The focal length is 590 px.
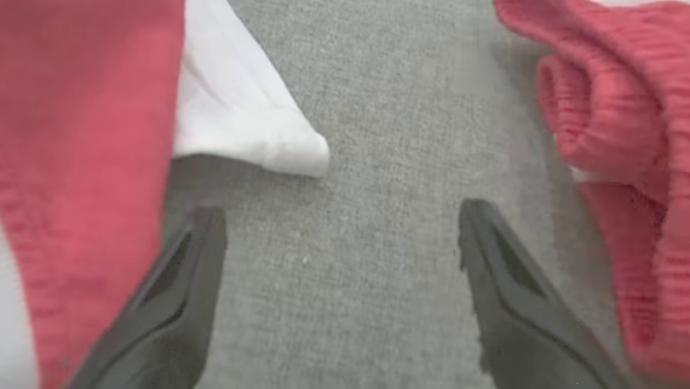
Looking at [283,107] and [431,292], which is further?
[283,107]

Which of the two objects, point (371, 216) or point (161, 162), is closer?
point (161, 162)

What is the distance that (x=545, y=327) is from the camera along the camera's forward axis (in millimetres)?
78

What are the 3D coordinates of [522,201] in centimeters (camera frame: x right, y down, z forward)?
(4.8, 0.2, 16.2)

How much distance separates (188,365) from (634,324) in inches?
4.19

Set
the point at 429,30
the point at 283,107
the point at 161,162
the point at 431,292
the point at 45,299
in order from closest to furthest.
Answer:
the point at 45,299 < the point at 161,162 < the point at 431,292 < the point at 283,107 < the point at 429,30

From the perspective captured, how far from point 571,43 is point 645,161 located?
0.042 m

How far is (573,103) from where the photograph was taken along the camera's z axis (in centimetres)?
16.6

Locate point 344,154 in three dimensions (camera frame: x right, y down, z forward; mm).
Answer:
(0, -11, 159)

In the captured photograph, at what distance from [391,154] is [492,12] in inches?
3.60

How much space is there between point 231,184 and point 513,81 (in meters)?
0.102

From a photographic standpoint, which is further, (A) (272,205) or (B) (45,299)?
(A) (272,205)

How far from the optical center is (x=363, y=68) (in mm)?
183

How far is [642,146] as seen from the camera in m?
0.143

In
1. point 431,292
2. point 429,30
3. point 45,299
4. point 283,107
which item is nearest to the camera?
point 45,299

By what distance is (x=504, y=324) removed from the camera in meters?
0.082

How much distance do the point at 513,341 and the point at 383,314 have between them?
0.182 ft

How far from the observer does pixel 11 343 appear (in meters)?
0.096

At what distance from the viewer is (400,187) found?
15.6 cm

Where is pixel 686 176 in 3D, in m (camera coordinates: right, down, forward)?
(0.072, -0.004, 0.124)

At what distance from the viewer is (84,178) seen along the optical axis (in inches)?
4.28

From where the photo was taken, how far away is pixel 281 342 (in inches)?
4.97

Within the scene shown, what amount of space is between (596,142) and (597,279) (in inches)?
1.38
